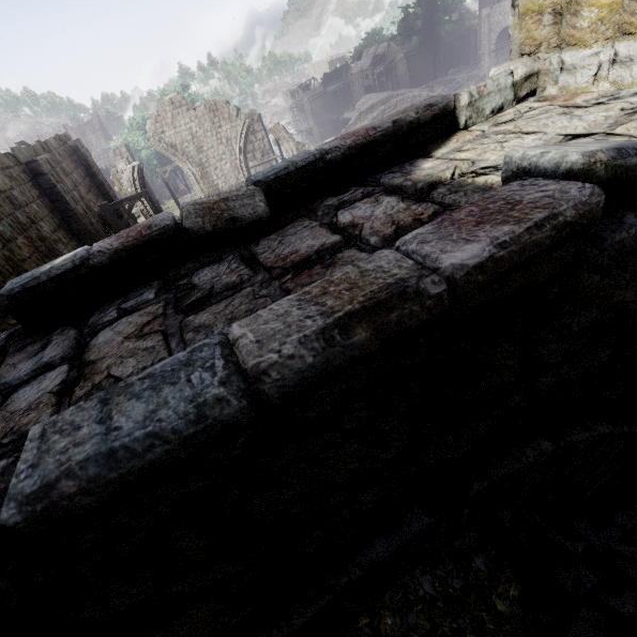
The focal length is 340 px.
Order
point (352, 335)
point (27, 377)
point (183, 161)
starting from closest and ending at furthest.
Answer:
point (352, 335), point (27, 377), point (183, 161)

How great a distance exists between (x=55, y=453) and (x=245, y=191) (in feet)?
6.25

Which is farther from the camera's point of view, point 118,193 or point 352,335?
point 118,193

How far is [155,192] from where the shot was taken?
62.0 meters

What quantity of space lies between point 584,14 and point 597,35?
17 cm

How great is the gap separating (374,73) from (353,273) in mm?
86412

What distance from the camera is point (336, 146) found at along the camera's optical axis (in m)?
2.41

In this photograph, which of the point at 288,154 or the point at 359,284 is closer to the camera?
the point at 359,284

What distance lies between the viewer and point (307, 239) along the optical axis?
197 centimetres

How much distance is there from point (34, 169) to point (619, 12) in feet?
41.1

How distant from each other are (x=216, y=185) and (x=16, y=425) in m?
21.6

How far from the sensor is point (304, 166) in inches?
93.0

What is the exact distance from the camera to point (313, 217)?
220cm

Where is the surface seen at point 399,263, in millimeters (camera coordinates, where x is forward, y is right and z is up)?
(966, 232, 155)

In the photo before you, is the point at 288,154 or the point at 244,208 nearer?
the point at 244,208

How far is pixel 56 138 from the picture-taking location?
1294cm

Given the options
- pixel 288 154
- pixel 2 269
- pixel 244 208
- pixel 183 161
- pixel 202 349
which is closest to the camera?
pixel 202 349

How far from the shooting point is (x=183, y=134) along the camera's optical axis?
62.0 ft

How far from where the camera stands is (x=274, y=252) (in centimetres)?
197

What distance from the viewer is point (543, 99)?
270 cm

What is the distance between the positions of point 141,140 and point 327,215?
1822 inches

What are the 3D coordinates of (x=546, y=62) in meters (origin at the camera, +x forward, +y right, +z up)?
(2.71, 1.82, 2.04)

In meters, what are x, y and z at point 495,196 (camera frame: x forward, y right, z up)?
(1.10, 0.57, 0.39)
